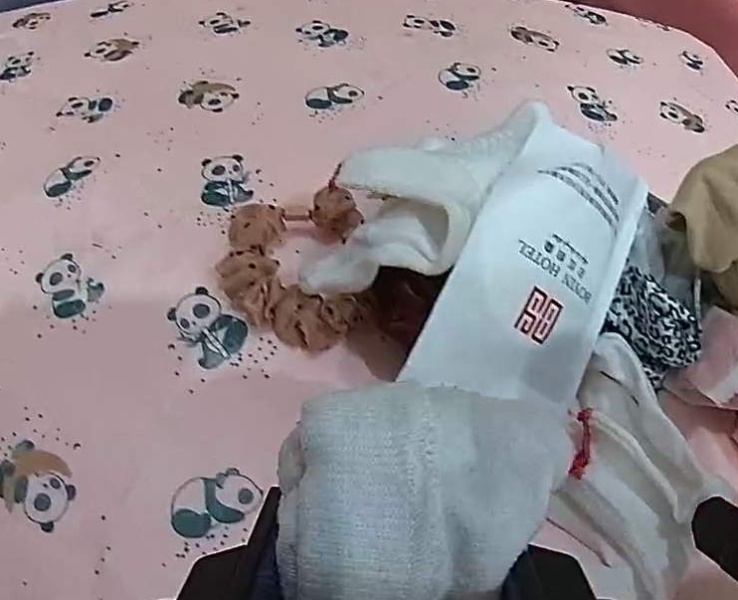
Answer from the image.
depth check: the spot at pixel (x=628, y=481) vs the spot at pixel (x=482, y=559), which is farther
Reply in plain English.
Between the spot at pixel (x=628, y=481) and the spot at pixel (x=482, y=559), the greater distance from the camera belongs to the spot at pixel (x=628, y=481).

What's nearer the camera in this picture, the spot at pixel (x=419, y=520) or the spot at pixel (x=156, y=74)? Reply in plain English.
In the depth comparison of the spot at pixel (x=419, y=520) and the spot at pixel (x=156, y=74), the closer one is the spot at pixel (x=419, y=520).

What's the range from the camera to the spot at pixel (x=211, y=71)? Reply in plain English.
The estimated depth of the spot at pixel (x=211, y=71) from the camera is 33.9 centimetres.

